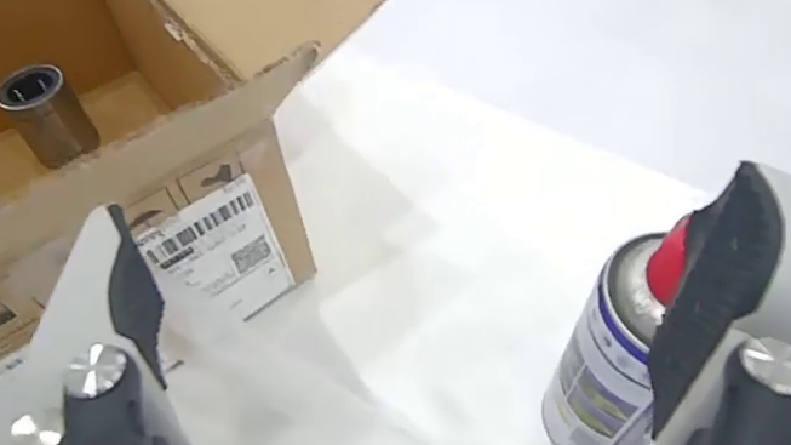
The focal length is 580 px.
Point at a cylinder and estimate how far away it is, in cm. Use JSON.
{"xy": [45, 115], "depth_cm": 43.8}
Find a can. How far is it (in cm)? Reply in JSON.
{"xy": [603, 369], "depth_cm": 25.6}
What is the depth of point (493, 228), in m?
0.45
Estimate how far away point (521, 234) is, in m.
0.45
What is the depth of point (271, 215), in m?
0.35
